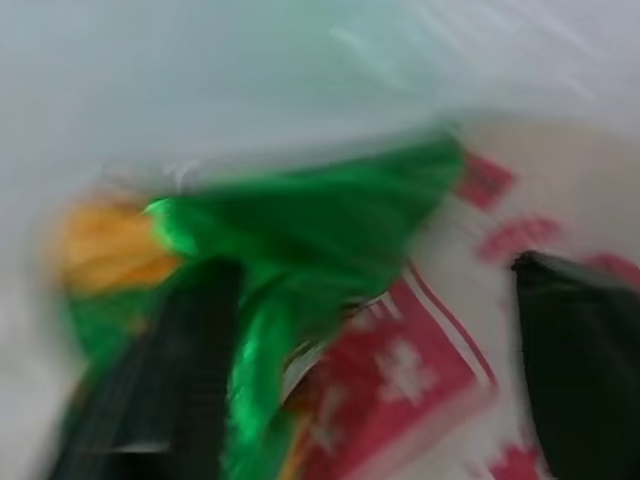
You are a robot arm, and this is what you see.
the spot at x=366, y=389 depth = 0.167 m
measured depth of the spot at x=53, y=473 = 0.062 m
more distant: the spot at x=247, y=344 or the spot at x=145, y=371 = the spot at x=247, y=344
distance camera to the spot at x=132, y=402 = 0.065 m
